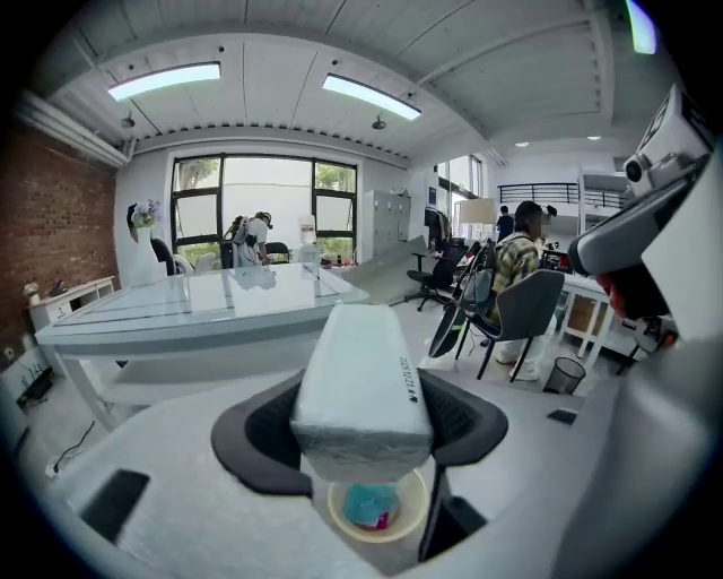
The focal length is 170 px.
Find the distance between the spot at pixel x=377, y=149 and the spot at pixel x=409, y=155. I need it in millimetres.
Approx. 748 millimetres
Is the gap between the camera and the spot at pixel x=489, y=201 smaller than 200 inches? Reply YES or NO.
YES
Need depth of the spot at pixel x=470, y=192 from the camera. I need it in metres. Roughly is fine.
Approx. 5.12 metres
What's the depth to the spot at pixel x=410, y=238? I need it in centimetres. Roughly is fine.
Approx. 341 centimetres
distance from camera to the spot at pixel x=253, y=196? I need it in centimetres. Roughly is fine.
Approx. 255 centimetres
